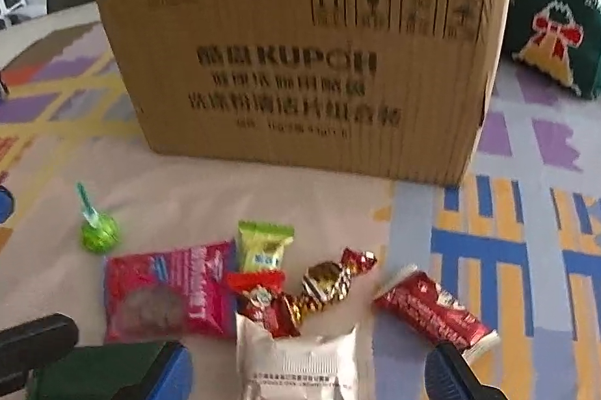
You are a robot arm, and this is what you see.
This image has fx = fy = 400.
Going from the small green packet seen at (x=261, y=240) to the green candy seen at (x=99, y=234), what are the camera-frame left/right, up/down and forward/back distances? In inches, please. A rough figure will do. 4 in left, then 0 in up, then 0 in forward
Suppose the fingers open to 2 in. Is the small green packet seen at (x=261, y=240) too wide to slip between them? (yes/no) No
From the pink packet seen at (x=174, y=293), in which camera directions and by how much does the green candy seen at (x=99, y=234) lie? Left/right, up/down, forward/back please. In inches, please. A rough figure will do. 2 in left, then 1 in up, then 1 in forward
